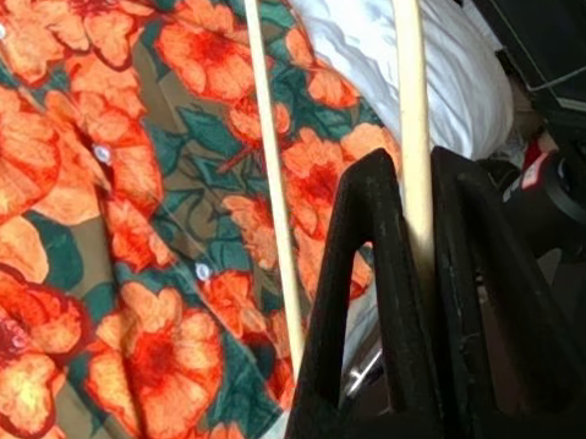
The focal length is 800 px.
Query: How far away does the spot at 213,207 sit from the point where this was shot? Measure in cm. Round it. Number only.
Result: 59
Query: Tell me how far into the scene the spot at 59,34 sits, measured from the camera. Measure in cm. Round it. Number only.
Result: 56
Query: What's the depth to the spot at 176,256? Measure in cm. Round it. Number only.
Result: 55
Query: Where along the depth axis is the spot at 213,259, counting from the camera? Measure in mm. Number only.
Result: 567
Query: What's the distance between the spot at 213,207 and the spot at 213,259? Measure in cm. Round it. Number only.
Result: 4
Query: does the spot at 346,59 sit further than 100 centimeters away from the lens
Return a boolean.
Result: False
